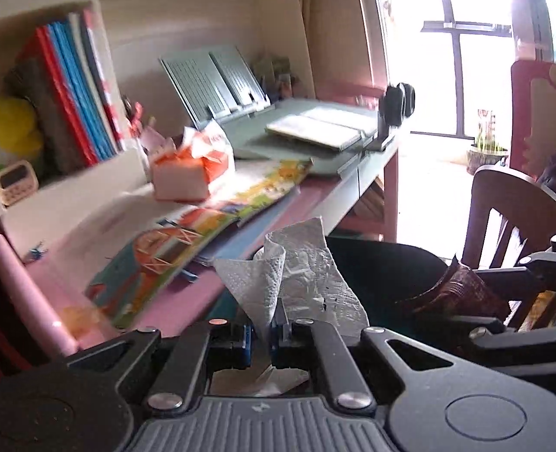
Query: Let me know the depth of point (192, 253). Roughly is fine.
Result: Roughly 33 centimeters.
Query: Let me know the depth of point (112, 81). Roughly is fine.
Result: Roughly 52 centimeters.
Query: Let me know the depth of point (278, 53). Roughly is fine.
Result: Roughly 113 centimeters.
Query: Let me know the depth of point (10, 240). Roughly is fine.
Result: Roughly 40 centimeters.
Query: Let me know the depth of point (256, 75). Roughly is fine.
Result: Roughly 107 centimeters.
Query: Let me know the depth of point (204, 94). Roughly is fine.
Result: Roughly 78 centimeters.
